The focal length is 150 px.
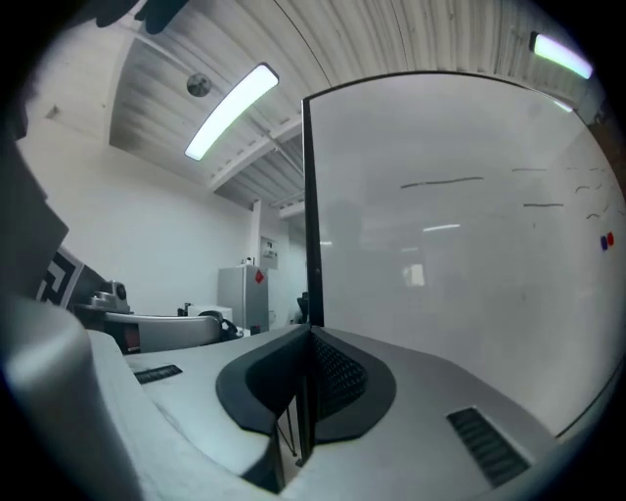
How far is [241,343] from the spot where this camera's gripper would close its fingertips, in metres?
0.048

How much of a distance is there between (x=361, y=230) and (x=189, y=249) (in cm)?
247.7

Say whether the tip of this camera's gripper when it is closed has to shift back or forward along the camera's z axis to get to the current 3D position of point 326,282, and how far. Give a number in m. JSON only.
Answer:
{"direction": "forward", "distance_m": 0.078}

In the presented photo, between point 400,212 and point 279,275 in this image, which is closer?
point 400,212

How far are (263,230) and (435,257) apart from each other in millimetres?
3033

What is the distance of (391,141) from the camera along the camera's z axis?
7.47 inches

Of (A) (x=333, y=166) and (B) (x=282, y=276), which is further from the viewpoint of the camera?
(B) (x=282, y=276)

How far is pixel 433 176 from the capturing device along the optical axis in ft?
0.509

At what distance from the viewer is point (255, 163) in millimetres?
2065

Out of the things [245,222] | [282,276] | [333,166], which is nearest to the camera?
[333,166]

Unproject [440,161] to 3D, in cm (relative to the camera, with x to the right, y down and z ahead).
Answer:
(18.2, -12.4, 15.3)

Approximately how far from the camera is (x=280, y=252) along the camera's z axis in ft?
10.737

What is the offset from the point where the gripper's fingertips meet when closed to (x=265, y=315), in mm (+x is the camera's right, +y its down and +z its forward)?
(-744, 1003, 2047)

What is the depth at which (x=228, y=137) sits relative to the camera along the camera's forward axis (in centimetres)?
150.2

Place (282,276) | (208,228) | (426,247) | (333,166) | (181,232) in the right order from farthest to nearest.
(282,276), (208,228), (181,232), (333,166), (426,247)

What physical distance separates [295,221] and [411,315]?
13.343ft

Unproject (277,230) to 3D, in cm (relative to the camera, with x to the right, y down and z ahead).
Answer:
(-81.8, -41.5, 329.2)

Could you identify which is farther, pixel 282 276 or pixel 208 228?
pixel 282 276

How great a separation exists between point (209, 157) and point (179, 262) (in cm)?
159.6

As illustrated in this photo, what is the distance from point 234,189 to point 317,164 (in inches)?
117.76

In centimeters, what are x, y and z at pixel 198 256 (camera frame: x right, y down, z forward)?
(-173.9, 12.4, 190.1)

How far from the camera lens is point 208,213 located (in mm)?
2135

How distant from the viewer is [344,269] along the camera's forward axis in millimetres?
180

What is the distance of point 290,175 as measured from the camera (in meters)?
2.401

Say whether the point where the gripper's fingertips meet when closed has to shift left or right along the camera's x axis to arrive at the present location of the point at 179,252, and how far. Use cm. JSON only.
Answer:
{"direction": "left", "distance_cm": 187.1}

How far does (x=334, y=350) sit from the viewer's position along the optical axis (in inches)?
3.23

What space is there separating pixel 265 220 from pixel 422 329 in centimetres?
316.1
